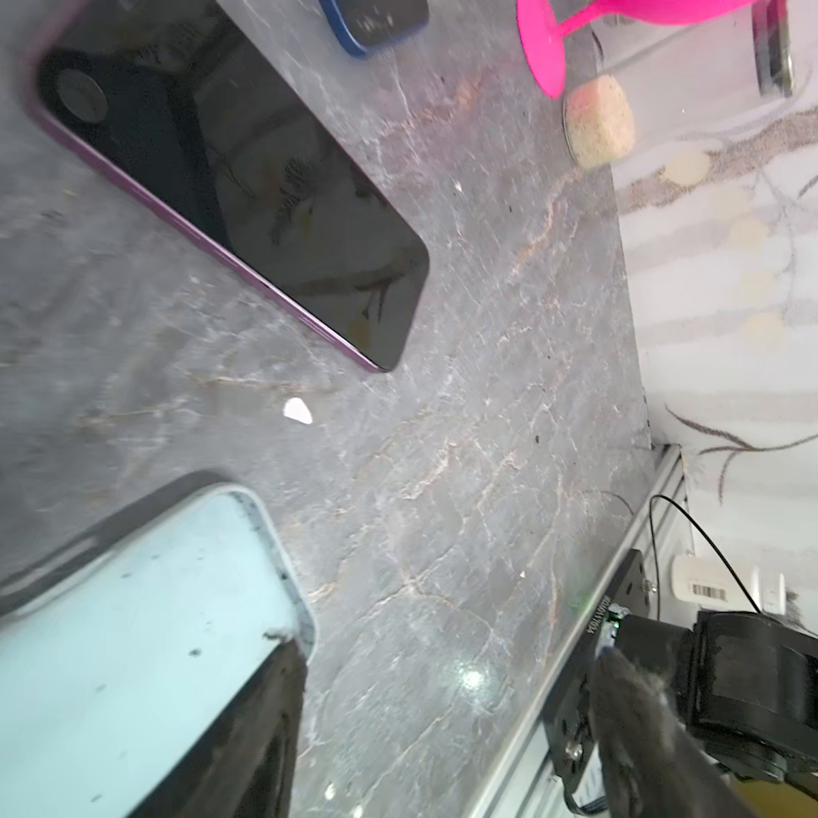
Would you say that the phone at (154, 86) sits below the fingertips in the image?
No.
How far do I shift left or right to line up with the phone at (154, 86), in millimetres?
Roughly 89 mm left.
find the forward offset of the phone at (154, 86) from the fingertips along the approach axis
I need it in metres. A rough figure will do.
Roughly 0.11 m.
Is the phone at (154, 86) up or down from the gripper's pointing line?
Shift up.
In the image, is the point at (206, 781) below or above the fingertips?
In the image, the point at (206, 781) is below the fingertips.
